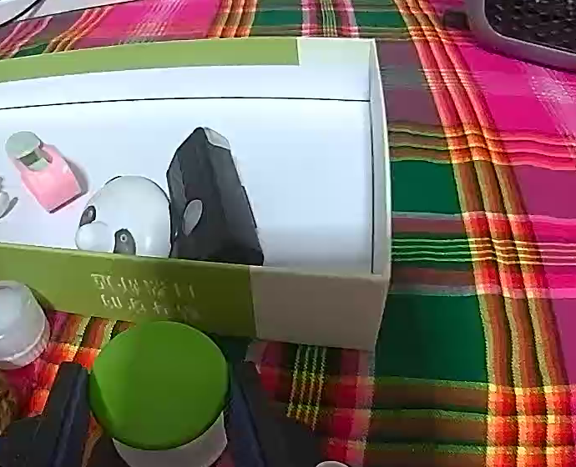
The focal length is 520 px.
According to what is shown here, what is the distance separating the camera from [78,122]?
0.260 meters

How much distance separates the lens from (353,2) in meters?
0.382

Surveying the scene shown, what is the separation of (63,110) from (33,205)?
0.085 m

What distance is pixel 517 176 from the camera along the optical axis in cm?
21.8

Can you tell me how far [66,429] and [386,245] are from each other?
9.4 cm

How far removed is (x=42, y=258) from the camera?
0.146 metres

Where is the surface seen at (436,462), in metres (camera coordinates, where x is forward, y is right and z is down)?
(0.130, 0.045, 0.062)

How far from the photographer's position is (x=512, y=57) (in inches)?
12.09

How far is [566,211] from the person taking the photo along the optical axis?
20.2 cm

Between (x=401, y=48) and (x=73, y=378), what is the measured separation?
0.940 ft

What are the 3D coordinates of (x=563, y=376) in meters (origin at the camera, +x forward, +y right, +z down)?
(0.147, 0.093, 0.044)

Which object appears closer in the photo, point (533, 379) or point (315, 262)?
point (533, 379)

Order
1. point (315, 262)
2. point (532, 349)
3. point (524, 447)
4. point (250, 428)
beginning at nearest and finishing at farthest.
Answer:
1. point (250, 428)
2. point (524, 447)
3. point (532, 349)
4. point (315, 262)

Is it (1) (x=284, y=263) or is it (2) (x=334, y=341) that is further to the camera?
(1) (x=284, y=263)

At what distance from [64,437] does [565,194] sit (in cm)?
21.8

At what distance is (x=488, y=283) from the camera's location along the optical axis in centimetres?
17.4

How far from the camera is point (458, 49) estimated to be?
1.032ft

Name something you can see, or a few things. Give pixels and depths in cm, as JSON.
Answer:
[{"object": "black block", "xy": [209, 198], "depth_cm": 17.1}, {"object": "green-and-white box", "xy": [322, 312], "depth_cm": 14.6}, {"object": "green-topped white cap", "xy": [159, 395], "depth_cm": 11.0}]
